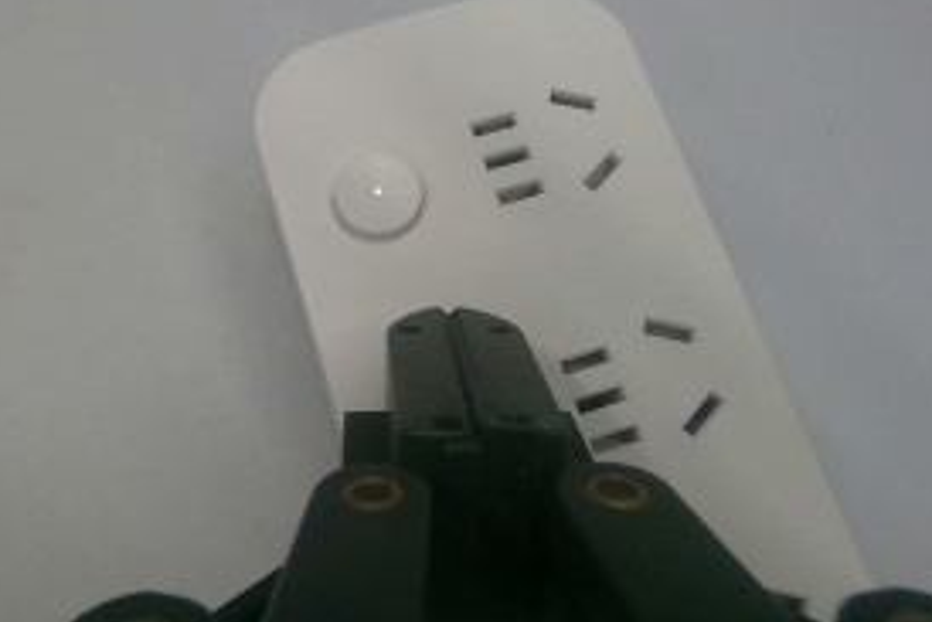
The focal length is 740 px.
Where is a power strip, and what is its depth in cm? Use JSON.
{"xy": [481, 178], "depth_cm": 11.9}
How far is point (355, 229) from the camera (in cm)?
11.7
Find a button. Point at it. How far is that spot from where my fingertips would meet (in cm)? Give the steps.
Where the fingertips would meet: pixel (424, 369), depth ≈ 11.2 cm
Button: pixel (379, 192), depth ≈ 11.8 cm
Ahead = object depth - fingertip depth = 11.8 - 11.2 = 0.6 cm
Right of the fingertips ≈ -0.7 cm
Down from the fingertips ≈ -2.8 cm
Total distance = √(ahead² + right² + down²) = √(0.6² + (-0.7)² + (-2.8)²) = 2.9 cm
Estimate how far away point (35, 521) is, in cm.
13.7
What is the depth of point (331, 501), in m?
0.068
